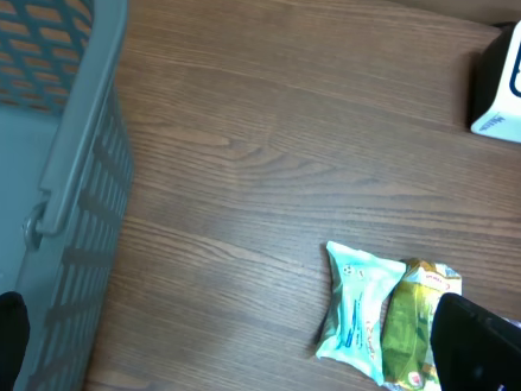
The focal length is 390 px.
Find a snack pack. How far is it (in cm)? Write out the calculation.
Location: (368, 273)
Endpoints: (345, 362), (367, 253)
Size in pixels = √((367 − 345)² + (362 − 253)²) = 111 px
Physical size ≈ 11.6 cm
Depth = focal length × physical size / size in pixels = 390 × 11.6 / 111 = 40.8 cm
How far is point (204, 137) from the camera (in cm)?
47.7
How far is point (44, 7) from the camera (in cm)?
26.5
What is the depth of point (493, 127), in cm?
46.2
